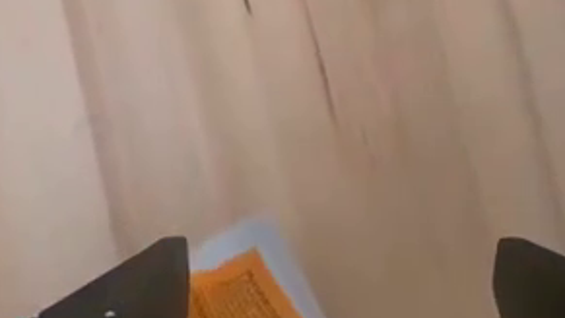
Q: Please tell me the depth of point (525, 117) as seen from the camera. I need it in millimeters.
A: It's 143 mm away.
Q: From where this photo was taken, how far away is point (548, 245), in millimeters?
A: I'd estimate 143 mm.
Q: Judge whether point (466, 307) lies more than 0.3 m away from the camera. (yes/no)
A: No
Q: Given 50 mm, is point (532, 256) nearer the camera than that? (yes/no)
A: No
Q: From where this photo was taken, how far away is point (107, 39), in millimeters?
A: It's 147 mm away.
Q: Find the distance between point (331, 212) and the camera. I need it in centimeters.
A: 14.5 cm.
